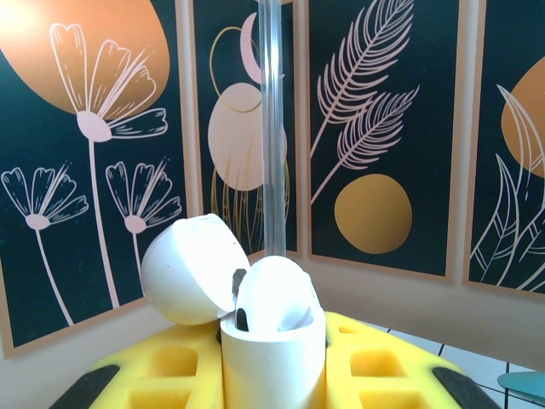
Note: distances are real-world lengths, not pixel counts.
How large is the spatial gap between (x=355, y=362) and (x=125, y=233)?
564 mm

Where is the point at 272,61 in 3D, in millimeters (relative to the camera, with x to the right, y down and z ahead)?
(5, -352, 816)

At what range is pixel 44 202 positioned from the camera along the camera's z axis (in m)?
0.465

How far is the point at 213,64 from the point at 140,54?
174mm

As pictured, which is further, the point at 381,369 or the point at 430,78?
the point at 430,78

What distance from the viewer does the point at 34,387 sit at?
1.543ft

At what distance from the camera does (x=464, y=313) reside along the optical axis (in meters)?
0.660

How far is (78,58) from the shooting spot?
1.603 ft

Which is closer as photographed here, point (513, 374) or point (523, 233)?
point (513, 374)

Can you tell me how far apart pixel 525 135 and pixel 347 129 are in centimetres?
32.8

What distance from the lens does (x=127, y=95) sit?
0.553 meters

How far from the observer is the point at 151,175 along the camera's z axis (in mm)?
601

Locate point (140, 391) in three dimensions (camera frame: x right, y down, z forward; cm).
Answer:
(-2.2, 3.1, 5.6)

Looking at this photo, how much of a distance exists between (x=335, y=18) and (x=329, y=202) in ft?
1.346

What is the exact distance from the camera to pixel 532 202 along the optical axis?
57.8cm

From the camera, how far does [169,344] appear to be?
0.226 feet

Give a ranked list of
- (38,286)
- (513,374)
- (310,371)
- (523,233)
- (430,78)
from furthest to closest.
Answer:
(430,78) → (523,233) → (513,374) → (38,286) → (310,371)

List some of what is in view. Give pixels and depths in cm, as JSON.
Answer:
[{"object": "white charging case", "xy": [272, 358], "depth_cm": 5.9}, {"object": "lid", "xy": [183, 268], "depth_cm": 6.4}]
